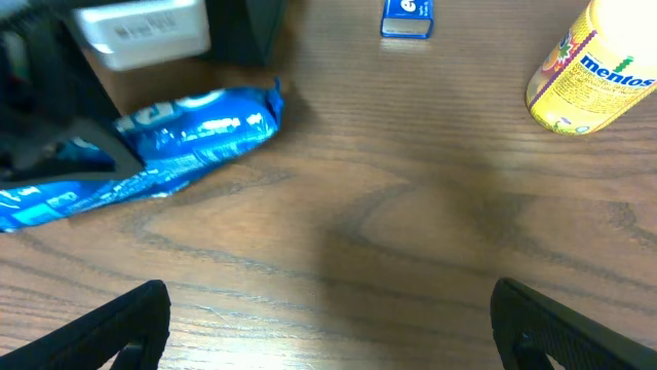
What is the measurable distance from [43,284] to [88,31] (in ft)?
0.573

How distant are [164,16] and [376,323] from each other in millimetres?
177

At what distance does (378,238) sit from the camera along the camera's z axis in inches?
8.11

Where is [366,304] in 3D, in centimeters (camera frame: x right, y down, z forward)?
(2.4, 7.0, 19.2)

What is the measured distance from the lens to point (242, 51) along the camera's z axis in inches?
9.71

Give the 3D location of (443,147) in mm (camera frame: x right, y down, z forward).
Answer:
(81, -25, 228)

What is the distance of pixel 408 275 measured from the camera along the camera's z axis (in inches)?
7.74

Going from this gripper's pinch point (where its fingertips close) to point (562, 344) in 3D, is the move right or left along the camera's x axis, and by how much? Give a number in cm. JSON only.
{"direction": "right", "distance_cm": 4.7}

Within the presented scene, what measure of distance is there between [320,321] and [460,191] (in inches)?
4.68

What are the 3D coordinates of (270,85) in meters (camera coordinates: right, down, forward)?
(-0.042, -0.075, 0.255)

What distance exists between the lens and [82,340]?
65 mm

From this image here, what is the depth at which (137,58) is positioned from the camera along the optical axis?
0.418 ft

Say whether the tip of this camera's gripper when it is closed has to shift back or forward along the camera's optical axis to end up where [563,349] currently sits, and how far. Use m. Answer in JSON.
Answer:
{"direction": "back", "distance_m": 0.030}

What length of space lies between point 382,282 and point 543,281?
9.3 cm

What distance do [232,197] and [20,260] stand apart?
5.51 inches

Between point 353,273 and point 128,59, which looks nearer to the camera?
point 128,59

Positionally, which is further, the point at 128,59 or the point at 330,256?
the point at 330,256

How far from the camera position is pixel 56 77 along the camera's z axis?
125 millimetres

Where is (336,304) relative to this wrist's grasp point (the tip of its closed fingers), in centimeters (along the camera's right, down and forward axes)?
(0.6, 3.5, 9.8)

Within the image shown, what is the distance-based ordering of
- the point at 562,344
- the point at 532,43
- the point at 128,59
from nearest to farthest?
1. the point at 562,344
2. the point at 128,59
3. the point at 532,43

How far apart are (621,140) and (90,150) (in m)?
0.328

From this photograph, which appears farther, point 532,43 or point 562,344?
point 532,43

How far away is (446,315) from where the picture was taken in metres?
0.188

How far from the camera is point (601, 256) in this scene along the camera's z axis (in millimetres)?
196

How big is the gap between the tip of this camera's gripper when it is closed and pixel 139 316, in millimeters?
48

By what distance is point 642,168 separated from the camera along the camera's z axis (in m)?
0.215

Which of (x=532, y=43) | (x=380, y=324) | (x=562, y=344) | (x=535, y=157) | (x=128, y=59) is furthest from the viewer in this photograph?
(x=532, y=43)
